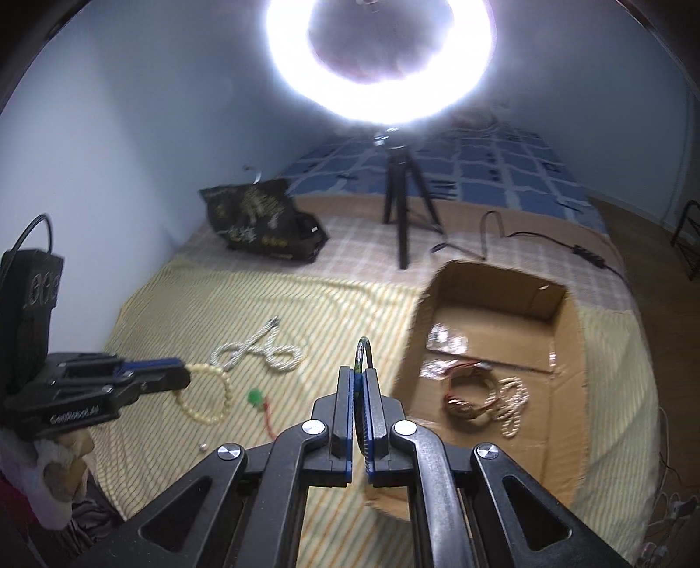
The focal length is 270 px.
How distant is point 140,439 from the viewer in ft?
0.853

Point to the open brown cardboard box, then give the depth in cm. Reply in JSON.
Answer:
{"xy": [565, 393], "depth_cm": 19.4}

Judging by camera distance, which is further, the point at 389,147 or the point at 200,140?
the point at 200,140

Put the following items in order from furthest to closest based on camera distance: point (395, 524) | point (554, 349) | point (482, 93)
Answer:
point (482, 93) → point (554, 349) → point (395, 524)

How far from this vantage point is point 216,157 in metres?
0.604

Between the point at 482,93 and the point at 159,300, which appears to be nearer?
the point at 159,300

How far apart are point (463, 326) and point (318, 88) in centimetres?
35.1

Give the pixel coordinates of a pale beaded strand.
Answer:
(512, 406)

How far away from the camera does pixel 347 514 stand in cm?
19.2

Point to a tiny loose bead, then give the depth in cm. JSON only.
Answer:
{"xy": [202, 446], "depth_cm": 25.1}

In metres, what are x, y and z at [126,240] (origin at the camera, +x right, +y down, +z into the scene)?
(-0.504, -0.141, 0.432)

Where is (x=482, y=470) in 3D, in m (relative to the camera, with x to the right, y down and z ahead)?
(0.036, 0.047, 0.058)

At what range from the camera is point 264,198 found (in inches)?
14.83

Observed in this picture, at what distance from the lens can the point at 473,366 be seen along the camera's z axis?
0.246 meters

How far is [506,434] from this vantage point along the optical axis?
20.7 centimetres

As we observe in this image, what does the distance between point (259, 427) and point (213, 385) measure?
9.6cm

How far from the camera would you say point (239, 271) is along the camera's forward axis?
1.499 ft

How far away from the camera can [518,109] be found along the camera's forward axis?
0.939 metres

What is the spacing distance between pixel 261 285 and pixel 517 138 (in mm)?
1230

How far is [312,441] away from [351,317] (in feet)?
0.891

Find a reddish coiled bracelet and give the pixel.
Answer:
(468,396)
